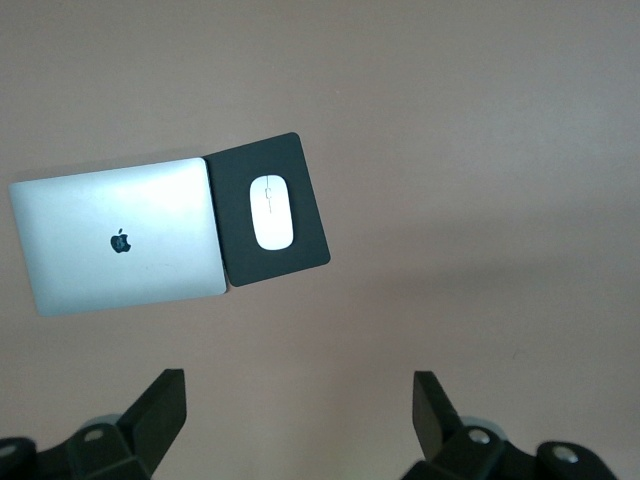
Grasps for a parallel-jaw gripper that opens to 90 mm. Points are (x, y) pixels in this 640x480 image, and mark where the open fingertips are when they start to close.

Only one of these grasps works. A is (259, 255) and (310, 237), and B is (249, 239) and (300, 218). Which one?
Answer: B

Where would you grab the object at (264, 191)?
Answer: [[246, 216], [297, 210]]

